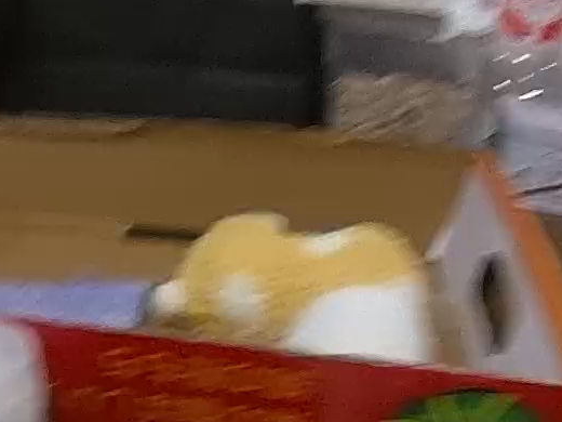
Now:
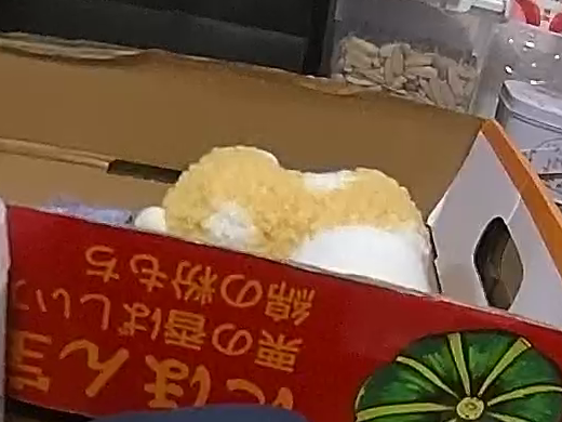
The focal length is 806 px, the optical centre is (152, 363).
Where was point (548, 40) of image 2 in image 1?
[537, 52]
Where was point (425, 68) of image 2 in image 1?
[421, 97]
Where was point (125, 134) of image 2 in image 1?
[137, 201]
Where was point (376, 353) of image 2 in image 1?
[374, 417]
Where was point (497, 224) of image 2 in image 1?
[495, 258]
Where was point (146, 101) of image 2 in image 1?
[155, 169]
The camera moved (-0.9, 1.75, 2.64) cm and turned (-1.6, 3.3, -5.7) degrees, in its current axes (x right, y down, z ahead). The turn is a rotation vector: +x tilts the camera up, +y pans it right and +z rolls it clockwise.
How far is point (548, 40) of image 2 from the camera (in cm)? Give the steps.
Same point in image 1: (537, 52)
Lens distortion: too large to triangulate
Depth ~ 51.7 cm
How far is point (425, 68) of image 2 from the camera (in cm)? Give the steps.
Same point in image 1: (421, 97)
Lens distortion: too large to triangulate
Depth ~ 48.8 cm
